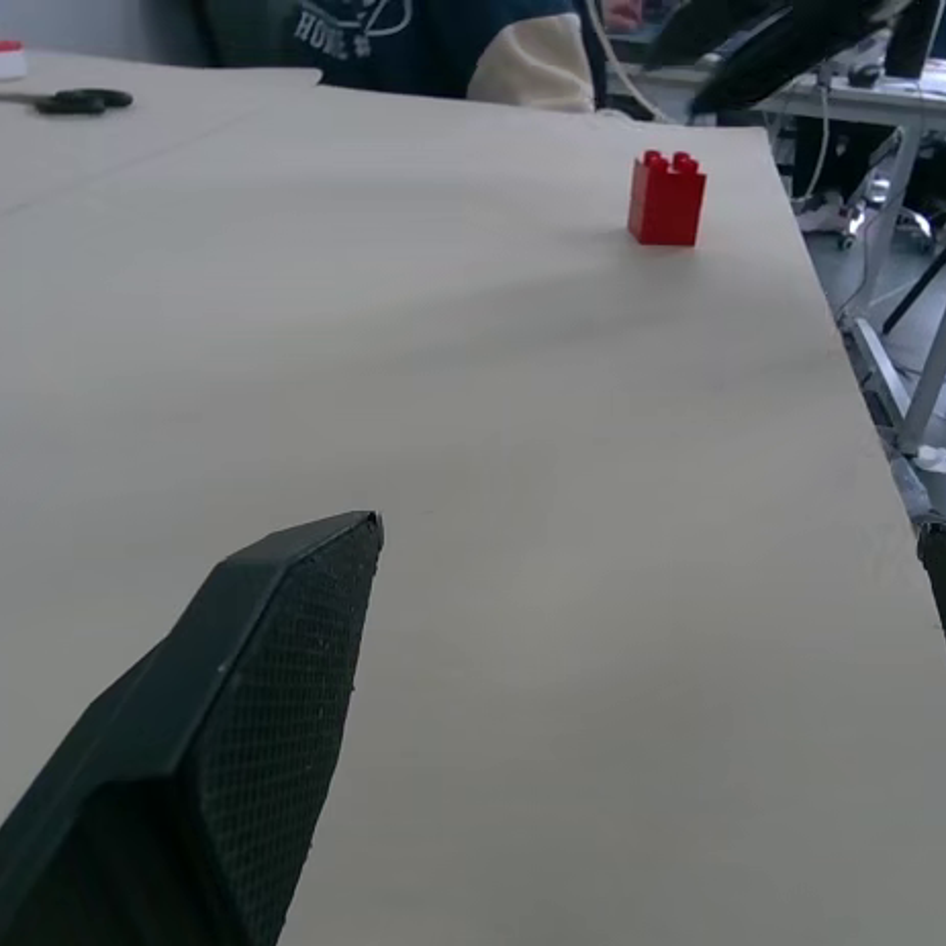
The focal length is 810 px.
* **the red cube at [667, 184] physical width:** 3.7 centimeters
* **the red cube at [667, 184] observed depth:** 41.5 centimeters
